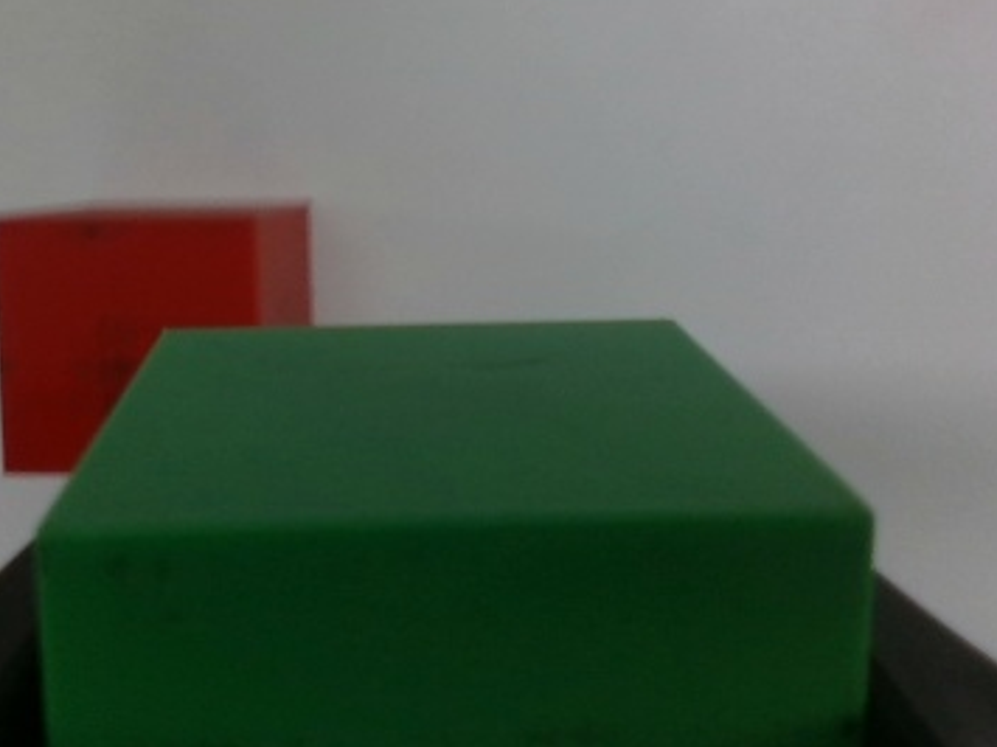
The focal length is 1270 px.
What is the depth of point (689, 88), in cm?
27.2
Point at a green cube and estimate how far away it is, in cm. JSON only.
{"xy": [445, 537], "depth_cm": 8.1}
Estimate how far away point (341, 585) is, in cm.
8.1
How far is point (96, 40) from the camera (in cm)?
28.4
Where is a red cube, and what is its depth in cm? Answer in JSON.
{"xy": [119, 273], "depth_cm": 22.6}
